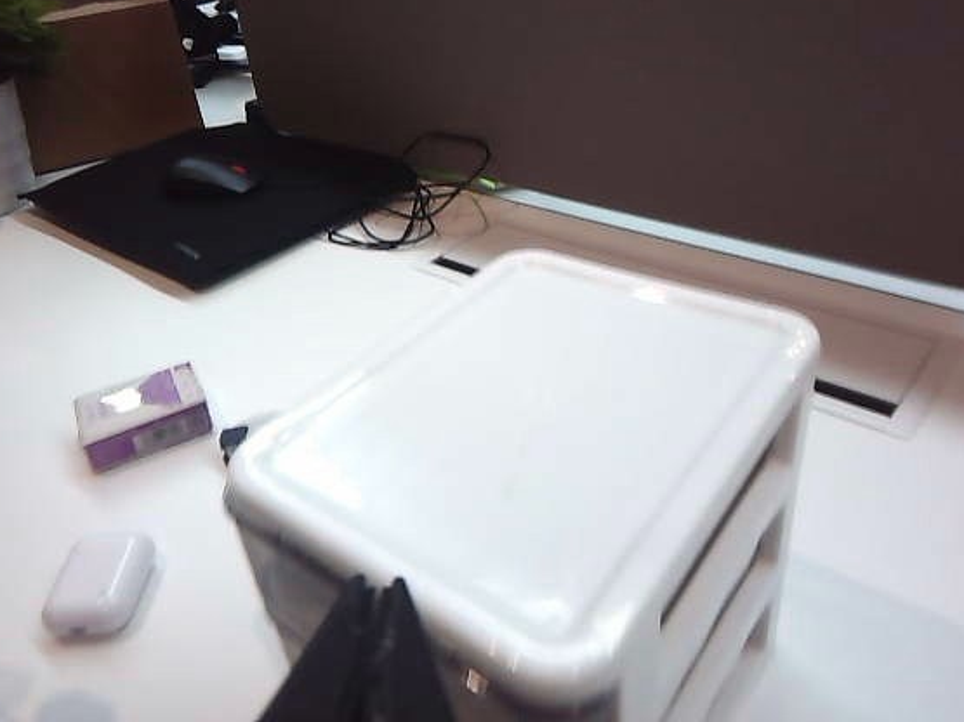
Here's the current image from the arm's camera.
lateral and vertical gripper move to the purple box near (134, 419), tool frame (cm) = left: 19 and down: 23
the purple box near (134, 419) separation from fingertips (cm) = 43
